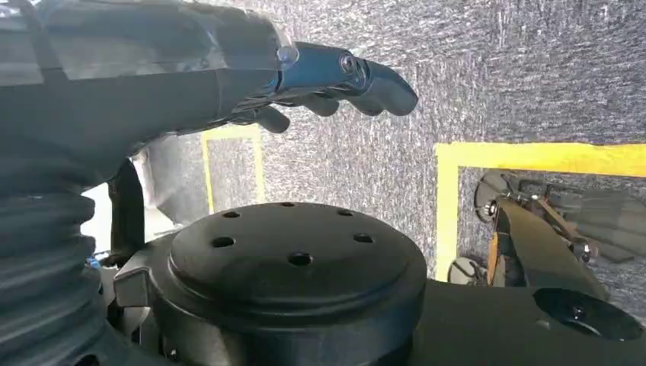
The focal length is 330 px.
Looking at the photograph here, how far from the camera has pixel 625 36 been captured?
0.393 metres

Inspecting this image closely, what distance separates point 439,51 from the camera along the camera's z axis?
1.883ft

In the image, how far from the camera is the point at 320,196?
2.877 feet

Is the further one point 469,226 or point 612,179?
point 469,226

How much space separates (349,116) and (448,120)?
249 mm

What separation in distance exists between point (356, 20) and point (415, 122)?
0.273 metres

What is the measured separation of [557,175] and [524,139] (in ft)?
0.225

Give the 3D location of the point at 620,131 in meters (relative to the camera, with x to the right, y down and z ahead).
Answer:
(0.368, -0.067, 0.405)

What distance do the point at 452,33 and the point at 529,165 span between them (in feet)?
0.838

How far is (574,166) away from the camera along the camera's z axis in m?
0.445

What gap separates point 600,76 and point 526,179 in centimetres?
16.0

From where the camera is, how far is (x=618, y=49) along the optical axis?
0.398 metres

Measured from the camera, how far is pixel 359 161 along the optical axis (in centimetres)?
75.2

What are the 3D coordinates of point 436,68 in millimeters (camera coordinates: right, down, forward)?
(194, -209, 583)

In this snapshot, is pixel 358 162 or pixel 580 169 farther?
pixel 358 162

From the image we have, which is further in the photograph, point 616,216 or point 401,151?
point 401,151

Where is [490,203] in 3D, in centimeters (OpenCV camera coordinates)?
(25.6, 2.9, 51.0)

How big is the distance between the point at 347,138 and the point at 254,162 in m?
0.467

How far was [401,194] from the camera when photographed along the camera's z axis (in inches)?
26.47

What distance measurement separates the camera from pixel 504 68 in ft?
1.631

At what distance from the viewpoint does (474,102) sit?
21.19 inches
